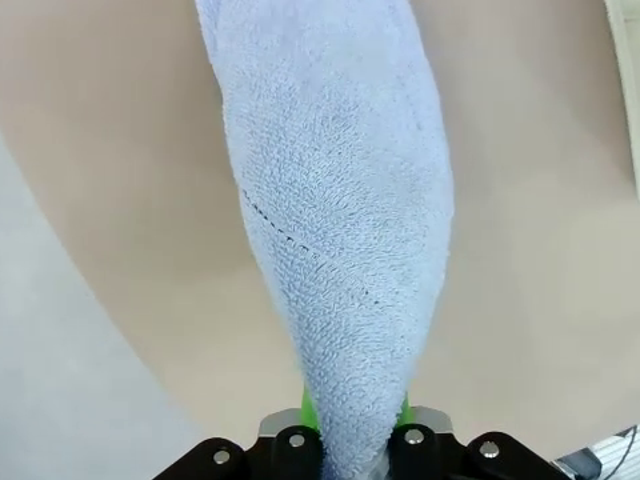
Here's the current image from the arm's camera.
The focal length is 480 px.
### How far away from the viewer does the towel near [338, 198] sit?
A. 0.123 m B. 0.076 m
A

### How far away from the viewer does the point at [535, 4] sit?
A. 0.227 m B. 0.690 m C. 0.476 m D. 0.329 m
A

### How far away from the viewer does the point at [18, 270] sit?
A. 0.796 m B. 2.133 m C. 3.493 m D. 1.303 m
D

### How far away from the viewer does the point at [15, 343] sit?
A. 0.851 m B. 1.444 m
B

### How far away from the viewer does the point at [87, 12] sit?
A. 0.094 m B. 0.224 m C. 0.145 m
B

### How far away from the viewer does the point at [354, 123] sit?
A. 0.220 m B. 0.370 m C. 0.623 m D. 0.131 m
D

